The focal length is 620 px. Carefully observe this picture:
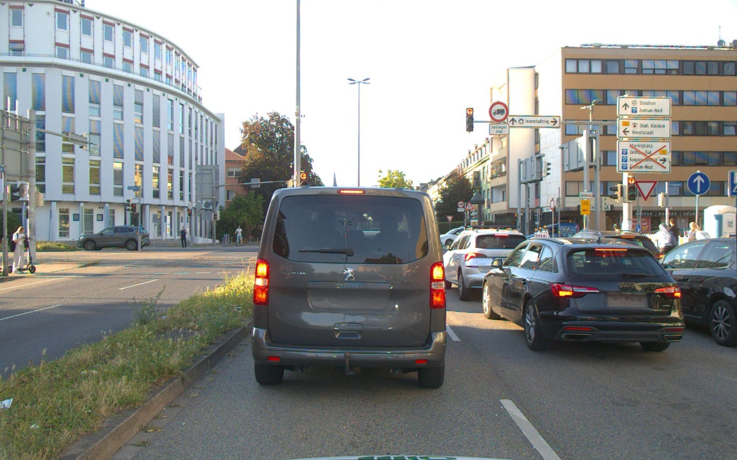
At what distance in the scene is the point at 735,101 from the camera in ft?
200

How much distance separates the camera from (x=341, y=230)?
5.66 meters

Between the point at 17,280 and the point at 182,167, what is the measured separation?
51325 millimetres

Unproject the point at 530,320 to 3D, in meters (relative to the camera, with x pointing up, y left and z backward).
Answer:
(-1.19, -2.08, -8.24)

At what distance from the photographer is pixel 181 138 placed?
6981cm

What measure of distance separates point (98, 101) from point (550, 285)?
2379 inches

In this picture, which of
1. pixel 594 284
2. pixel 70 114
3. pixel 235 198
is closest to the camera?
pixel 594 284

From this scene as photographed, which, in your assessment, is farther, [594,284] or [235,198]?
[235,198]

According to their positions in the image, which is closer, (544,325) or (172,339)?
(172,339)

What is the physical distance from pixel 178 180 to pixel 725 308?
217 ft

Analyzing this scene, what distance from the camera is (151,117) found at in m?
64.6

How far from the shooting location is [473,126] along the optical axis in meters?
22.2

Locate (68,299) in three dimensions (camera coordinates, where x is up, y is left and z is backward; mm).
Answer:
(-1587, 6897, -13970)

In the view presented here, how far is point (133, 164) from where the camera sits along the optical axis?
62376 millimetres

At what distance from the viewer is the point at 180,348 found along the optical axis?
675 cm

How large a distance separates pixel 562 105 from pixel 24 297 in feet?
176

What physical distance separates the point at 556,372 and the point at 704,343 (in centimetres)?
320

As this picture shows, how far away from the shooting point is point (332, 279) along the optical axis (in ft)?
18.2

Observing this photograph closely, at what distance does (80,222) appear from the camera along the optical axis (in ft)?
194

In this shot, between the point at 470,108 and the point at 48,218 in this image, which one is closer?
the point at 470,108

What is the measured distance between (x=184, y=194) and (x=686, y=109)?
53635 millimetres

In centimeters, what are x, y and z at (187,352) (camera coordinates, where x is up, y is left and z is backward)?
(-129, 200, -664)

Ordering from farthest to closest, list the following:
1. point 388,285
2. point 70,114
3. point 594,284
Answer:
point 70,114 > point 594,284 > point 388,285
